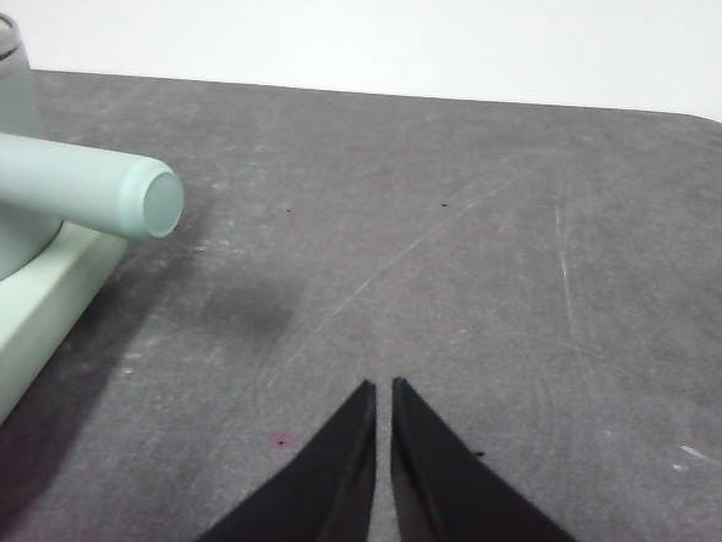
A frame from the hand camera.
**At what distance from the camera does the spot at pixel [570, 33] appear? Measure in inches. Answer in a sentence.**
The camera is separated from the spot at pixel [570, 33] by 25.1 inches.

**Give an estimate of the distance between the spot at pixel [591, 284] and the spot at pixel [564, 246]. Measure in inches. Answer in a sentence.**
As the crow flies, the spot at pixel [591, 284] to the spot at pixel [564, 246] is 1.9 inches.

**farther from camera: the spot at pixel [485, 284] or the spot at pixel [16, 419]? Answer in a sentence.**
Between the spot at pixel [16, 419] and the spot at pixel [485, 284], the one that lies farther from the camera is the spot at pixel [485, 284].

